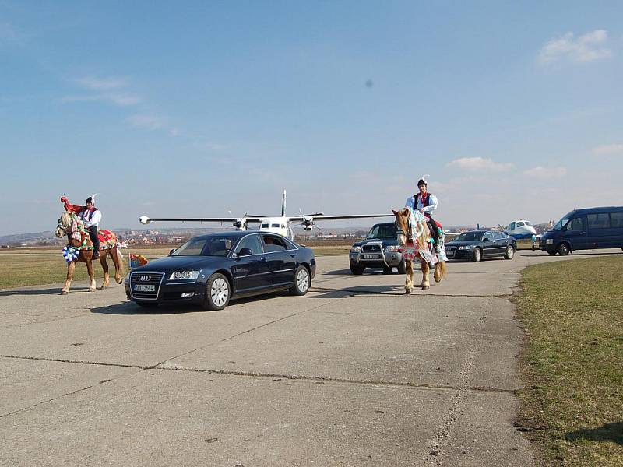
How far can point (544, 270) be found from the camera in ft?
60.9

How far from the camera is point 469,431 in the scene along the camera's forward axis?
4.11m

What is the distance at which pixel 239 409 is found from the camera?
4.72 metres

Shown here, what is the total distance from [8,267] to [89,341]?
25.0m

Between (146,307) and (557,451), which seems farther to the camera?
(146,307)

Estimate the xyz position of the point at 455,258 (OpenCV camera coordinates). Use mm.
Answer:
(6957, 1225, 27047)

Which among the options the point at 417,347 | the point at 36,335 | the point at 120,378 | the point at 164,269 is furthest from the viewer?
the point at 164,269

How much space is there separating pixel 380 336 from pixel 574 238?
27182 mm

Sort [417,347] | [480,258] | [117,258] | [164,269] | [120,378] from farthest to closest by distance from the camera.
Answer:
[480,258] → [117,258] → [164,269] → [417,347] → [120,378]

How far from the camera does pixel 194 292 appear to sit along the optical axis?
10.3 meters

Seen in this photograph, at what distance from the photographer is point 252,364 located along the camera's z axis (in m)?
6.30

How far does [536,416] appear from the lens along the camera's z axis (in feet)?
14.3

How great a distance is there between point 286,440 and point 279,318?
5.61 m

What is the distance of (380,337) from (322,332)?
2.97 feet

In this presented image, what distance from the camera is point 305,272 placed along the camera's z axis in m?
13.4

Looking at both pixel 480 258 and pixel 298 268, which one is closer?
pixel 298 268

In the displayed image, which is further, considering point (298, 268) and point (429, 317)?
point (298, 268)

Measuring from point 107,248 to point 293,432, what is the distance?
40.2ft

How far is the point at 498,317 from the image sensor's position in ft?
30.5

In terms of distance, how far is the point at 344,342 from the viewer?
24.5 ft

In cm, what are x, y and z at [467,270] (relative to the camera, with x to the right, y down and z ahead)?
(581, 138, 2080)

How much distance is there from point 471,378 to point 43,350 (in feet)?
17.5

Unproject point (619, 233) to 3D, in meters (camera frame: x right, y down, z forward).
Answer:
(17.17, 0.02, 31.14)
